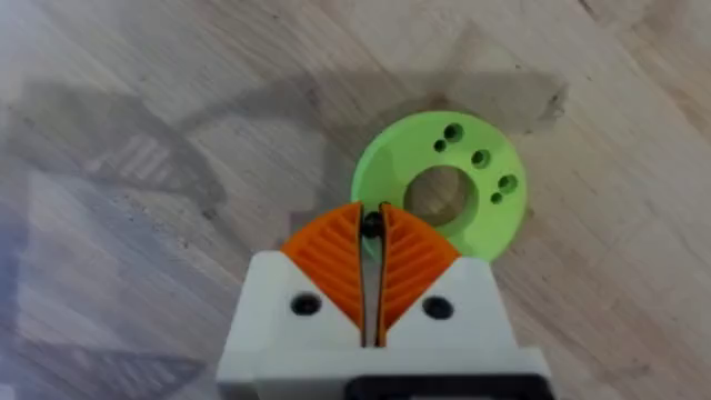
the lime-green disc located at (446,190) to the spot at pixel (22,62) dist:
219 mm
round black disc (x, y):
not in the image
